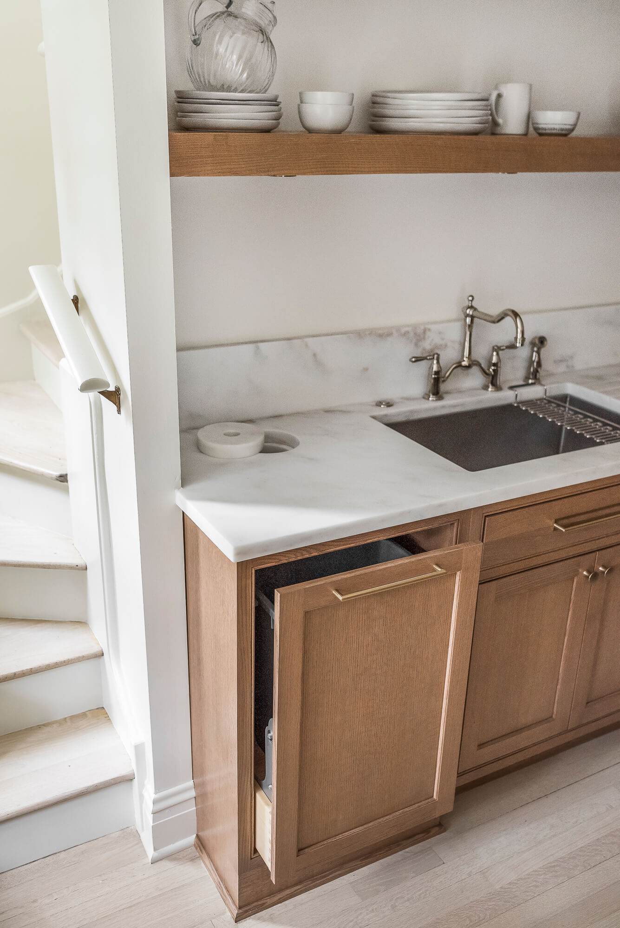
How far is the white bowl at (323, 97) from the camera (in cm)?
158.4
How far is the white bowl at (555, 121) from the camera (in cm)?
187.6
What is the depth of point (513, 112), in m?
1.85
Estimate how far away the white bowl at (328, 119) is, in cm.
160.2
